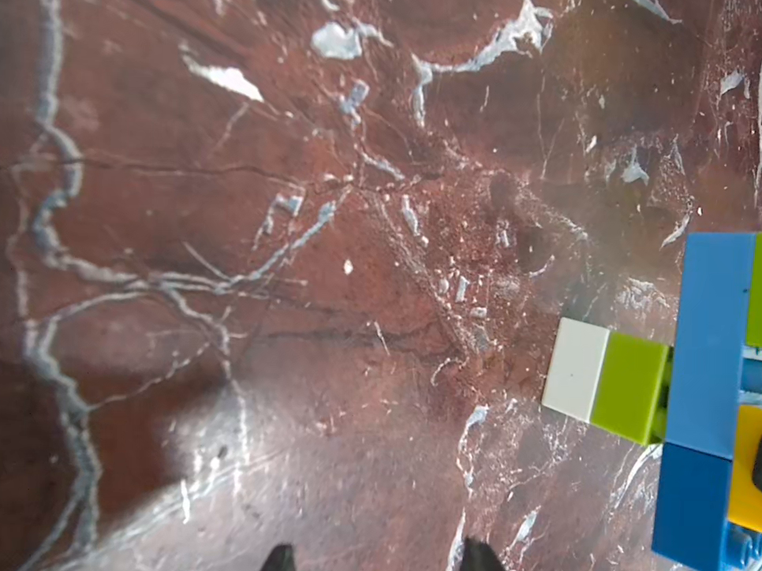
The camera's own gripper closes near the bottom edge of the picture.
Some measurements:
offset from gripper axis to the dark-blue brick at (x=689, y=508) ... 9 cm to the right, 5 cm down.
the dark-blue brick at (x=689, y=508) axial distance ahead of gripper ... 5 cm.
